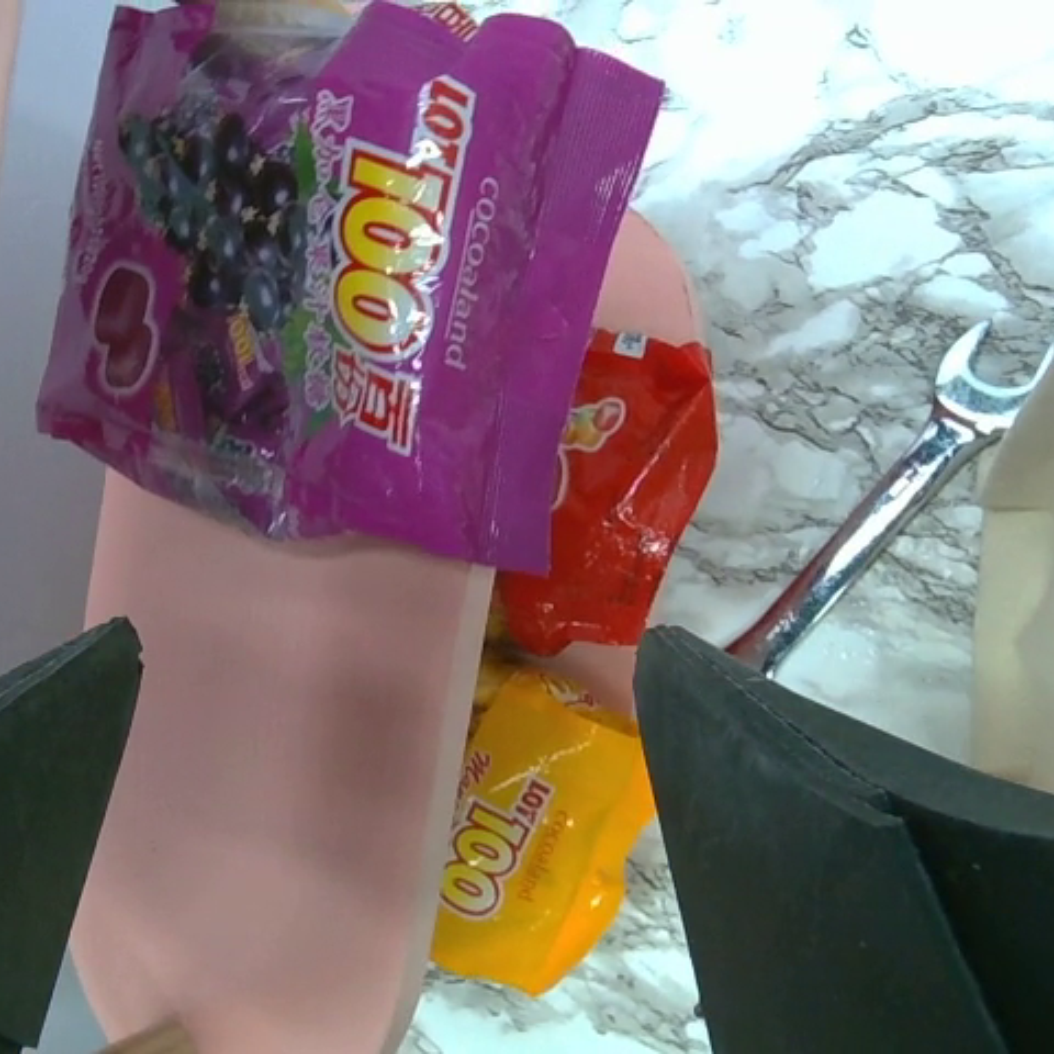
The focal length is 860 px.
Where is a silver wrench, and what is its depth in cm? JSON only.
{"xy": [971, 416], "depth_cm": 34.4}
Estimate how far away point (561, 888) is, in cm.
36.1
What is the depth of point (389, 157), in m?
0.189
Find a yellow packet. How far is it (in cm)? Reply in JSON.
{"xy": [556, 806], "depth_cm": 35.4}
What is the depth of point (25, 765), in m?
0.109
